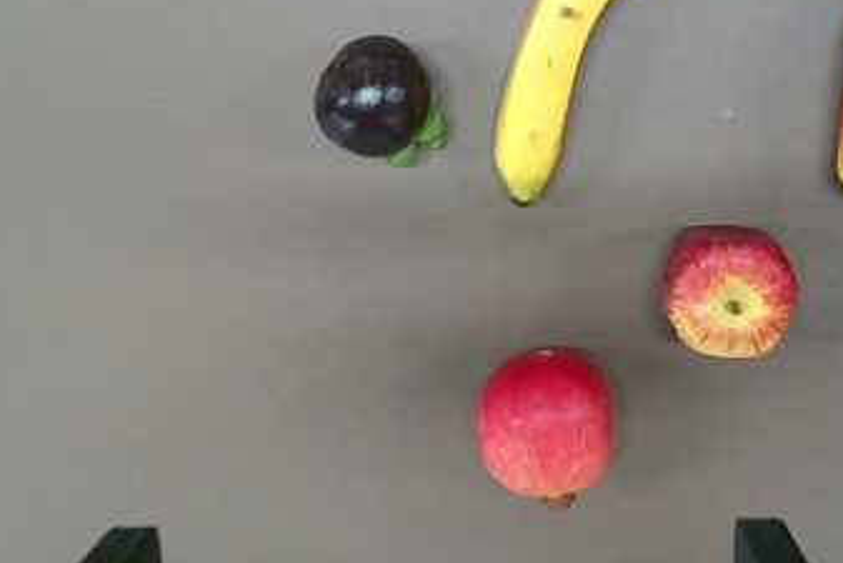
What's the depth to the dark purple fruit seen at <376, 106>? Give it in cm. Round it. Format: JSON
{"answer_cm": 48}

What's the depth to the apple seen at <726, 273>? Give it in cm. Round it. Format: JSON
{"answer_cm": 47}

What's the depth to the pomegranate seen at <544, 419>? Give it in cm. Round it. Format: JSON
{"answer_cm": 50}

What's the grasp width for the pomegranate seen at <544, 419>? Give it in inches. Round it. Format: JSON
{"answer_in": 3}

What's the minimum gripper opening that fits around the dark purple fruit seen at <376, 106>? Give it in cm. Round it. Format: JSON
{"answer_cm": 6}

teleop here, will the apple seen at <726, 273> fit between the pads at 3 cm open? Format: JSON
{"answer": false}

